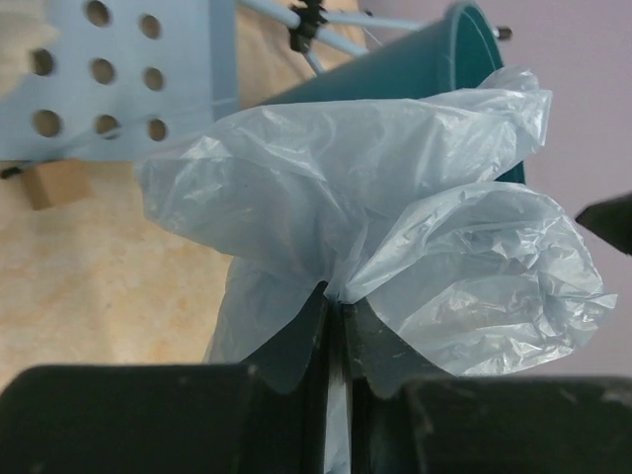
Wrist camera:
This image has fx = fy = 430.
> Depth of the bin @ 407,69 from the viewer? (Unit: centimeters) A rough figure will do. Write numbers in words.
thirty centimetres
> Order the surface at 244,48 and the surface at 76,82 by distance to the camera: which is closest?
the surface at 76,82
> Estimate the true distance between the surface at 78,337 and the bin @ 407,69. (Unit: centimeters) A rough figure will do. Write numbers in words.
thirty-two centimetres
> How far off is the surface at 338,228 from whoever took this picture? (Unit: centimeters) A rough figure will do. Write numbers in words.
twelve centimetres
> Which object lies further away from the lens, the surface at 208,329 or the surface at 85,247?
the surface at 208,329
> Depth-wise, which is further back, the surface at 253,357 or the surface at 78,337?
the surface at 78,337
